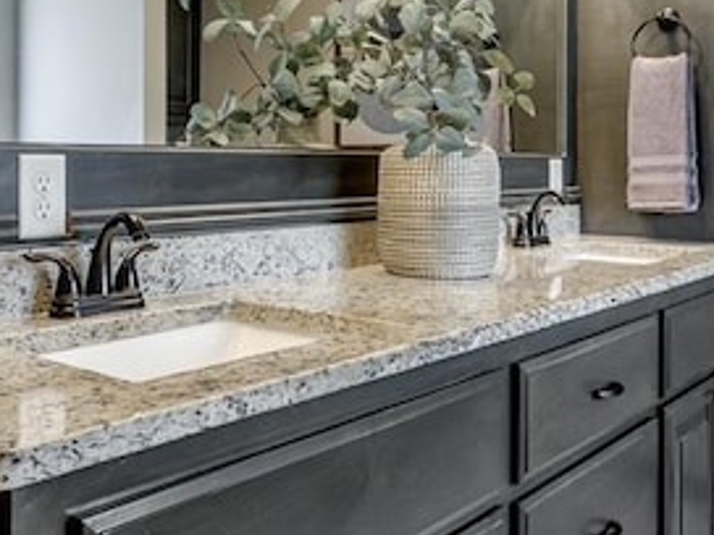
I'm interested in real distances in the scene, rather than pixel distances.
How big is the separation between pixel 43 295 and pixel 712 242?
1.88m

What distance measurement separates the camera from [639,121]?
2569 mm

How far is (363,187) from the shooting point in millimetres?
1959

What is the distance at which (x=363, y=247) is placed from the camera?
194 centimetres

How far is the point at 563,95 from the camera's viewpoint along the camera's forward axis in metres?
2.71

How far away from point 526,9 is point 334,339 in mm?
1735

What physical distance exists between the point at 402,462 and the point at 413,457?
0.02m

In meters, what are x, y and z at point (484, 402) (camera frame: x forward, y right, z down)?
(1.29, 0.17, 0.18)

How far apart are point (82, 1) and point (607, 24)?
1.78 meters

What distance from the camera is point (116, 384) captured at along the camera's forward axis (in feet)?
3.00

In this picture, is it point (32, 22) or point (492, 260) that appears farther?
point (492, 260)

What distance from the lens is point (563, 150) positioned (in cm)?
274

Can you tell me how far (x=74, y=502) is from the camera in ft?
2.49

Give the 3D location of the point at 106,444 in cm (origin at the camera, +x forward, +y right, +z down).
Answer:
(76, -21, 15)

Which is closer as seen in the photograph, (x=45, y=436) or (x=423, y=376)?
(x=45, y=436)

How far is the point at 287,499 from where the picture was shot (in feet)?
3.16

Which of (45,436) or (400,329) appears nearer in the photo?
(45,436)

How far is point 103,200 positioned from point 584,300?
78cm

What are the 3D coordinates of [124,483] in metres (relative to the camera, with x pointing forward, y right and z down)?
(0.80, -0.21, 0.19)

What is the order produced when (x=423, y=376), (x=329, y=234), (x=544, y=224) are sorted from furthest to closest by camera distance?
(x=544, y=224) > (x=329, y=234) > (x=423, y=376)

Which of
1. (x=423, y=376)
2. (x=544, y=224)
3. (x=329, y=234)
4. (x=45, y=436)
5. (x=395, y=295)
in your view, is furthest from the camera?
(x=544, y=224)

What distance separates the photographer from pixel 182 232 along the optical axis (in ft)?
4.90

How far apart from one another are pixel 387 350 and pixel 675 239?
1.75 metres
